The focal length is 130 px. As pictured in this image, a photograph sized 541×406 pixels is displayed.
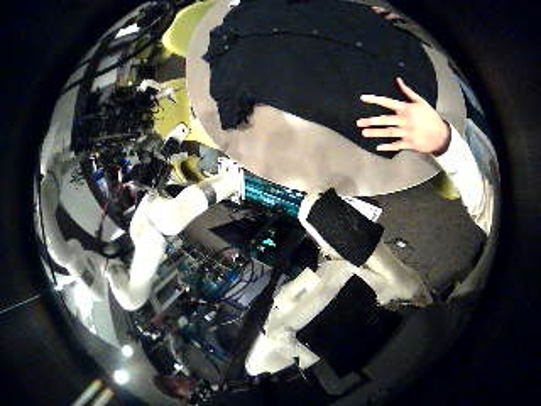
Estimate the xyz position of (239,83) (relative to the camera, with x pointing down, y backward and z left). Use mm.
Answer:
(-294, -247, 68)

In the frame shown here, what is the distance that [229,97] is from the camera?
0.895ft

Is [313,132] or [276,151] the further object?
[276,151]

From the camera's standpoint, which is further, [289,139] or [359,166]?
[289,139]

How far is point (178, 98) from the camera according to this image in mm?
638

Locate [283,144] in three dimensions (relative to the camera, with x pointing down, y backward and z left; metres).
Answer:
(-0.130, -0.284, -0.040)

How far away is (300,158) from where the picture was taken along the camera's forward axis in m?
0.280

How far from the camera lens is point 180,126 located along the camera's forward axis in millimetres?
207

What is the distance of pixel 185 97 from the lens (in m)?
0.664

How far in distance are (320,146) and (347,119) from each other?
0.260 ft

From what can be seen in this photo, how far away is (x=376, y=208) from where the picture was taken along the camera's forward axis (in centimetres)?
28.1

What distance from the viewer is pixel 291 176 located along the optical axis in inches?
12.30

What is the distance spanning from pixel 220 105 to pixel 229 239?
0.391 meters

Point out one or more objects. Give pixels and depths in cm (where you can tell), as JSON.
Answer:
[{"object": "dark garment", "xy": [322, 68]}, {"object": "round worktop", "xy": [322, 161], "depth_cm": 25.9}]

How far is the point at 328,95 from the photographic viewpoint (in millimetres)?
185

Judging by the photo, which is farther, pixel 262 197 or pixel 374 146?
pixel 262 197

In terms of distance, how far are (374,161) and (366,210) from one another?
15.9cm

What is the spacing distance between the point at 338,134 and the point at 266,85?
0.194m
